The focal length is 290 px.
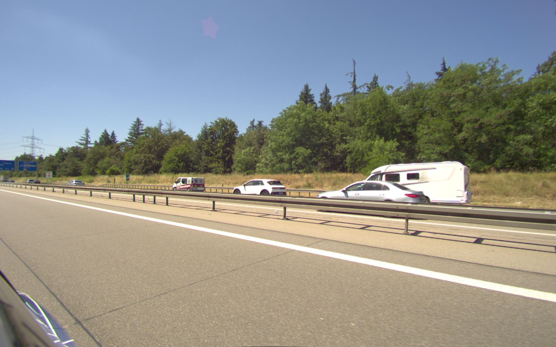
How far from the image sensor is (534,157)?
2750 cm

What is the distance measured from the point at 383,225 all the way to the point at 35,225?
11.0m

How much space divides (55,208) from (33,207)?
2.37m

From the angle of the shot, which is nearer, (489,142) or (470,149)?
(489,142)

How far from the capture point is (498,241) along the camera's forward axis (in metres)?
6.45

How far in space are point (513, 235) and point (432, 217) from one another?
9.47 feet

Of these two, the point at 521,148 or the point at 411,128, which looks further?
the point at 411,128

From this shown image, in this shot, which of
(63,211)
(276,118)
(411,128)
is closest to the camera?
(63,211)

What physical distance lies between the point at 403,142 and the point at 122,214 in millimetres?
39852

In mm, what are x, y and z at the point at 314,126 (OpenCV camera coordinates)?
(6483, -7115, 46178)

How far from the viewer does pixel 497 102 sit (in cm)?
2949

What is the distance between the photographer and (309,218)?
1042 centimetres

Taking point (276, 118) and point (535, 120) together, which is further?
point (276, 118)

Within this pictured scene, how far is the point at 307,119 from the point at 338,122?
708 cm

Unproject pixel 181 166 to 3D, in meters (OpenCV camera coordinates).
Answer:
(-24.32, -1.43, 75.95)

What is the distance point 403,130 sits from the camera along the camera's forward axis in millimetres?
38616

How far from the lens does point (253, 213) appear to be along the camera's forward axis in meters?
11.8

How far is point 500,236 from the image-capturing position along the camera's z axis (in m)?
6.91

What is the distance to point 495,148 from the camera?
2945 centimetres

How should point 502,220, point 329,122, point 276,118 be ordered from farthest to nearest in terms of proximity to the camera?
point 276,118 → point 329,122 → point 502,220

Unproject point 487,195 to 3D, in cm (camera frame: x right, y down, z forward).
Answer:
(684, 70, 924)

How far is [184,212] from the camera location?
12.1 metres

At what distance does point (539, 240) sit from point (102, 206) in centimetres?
1740
